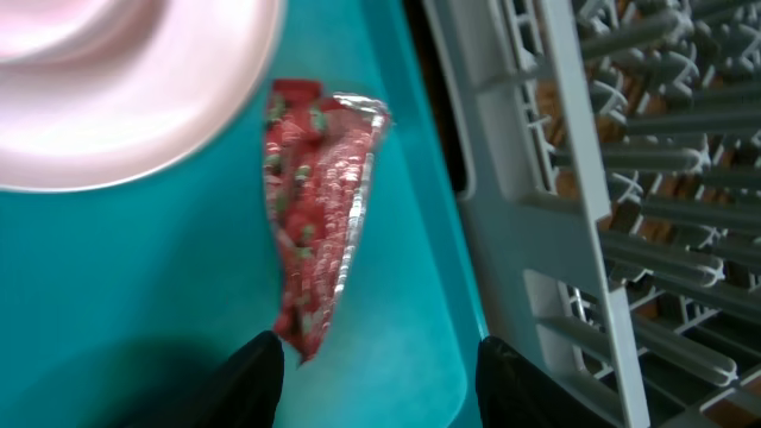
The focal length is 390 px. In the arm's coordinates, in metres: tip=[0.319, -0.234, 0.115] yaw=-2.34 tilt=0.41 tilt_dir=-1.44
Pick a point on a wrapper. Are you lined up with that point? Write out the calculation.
Wrapper: at (326, 130)
Spot straight below the gripper: (330, 262)
Offset right in the image ≈ -0.001 m
Offset up in the image ≈ 0.060 m
Image right, in the arm's axes = (cos(yaw), sin(yaw)) = (cos(-2.34), sin(-2.34)) = (-0.696, -0.718)
Image up, in the arm's axes = (-sin(yaw), cos(yaw)) = (0.718, -0.696)
Move = offset right × image right + offset up × image up = -0.001 × (-0.696, -0.718) + 0.060 × (0.718, -0.696) = (0.044, -0.041) m
New position = tip + move = (0.319, -0.234) + (0.044, -0.041) = (0.363, -0.275) m
Length of the move = √(0.044² + (-0.041)²) = 0.060 m
Lined up (within 0.02 m)? 0.060 ≥ 0.02, so no
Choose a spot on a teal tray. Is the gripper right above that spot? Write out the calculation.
Teal tray: at (140, 277)
Spot straight below the gripper: (330, 262)
Offset right in the image ≈ -0.090 m
Offset up in the image ≈ -0.012 m
Image right, in the arm's axes = (cos(yaw), sin(yaw)) = (cos(-2.34), sin(-2.34)) = (-0.696, -0.718)
Image up, in the arm's axes = (-sin(yaw), cos(yaw)) = (0.718, -0.696)
Move = offset right × image right + offset up × image up = -0.090 × (-0.696, -0.718) + (-0.012) × (0.718, -0.696) = (0.054, 0.073) m
New position = tip + move = (0.319, -0.234) + (0.054, 0.073) = (0.373, -0.161) m
Length of the move = √(0.054² + 0.073²) = 0.091 m
Lined up (within 0.02 m)? 0.091 ≥ 0.02, so no
